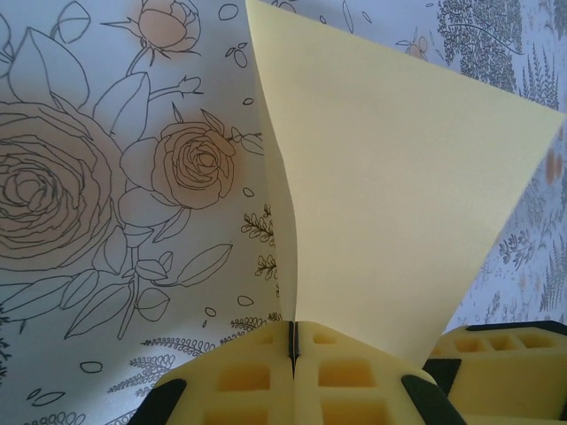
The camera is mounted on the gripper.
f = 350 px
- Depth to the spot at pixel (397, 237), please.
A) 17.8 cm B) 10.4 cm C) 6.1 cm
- B
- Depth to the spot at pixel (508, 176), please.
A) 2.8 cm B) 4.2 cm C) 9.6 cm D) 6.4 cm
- C
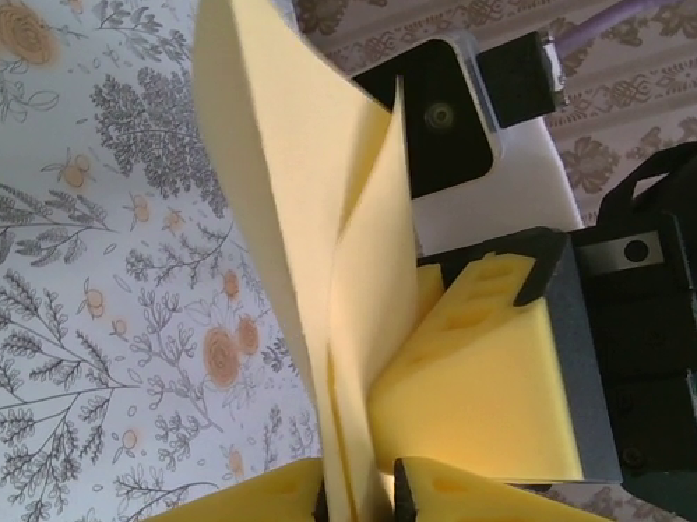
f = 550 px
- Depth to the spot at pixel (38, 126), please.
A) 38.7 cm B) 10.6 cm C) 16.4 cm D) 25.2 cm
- D
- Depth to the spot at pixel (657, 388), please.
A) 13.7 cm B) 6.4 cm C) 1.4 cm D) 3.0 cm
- A
